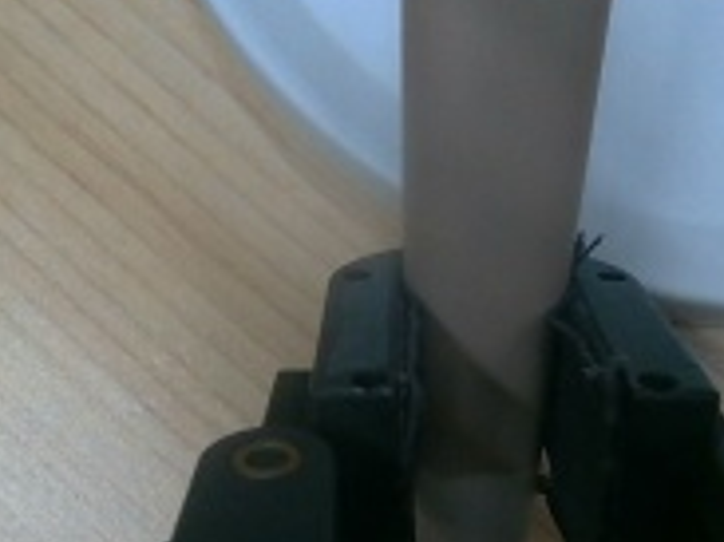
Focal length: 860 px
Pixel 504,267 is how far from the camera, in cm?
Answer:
approximately 8.1 centimetres
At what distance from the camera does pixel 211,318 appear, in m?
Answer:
approximately 0.140 metres
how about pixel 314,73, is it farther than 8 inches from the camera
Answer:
nope
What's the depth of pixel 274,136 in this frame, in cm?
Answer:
approximately 14.7 centimetres
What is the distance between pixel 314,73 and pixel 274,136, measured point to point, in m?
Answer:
approximately 0.014 metres
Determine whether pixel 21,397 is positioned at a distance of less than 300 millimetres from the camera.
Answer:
yep
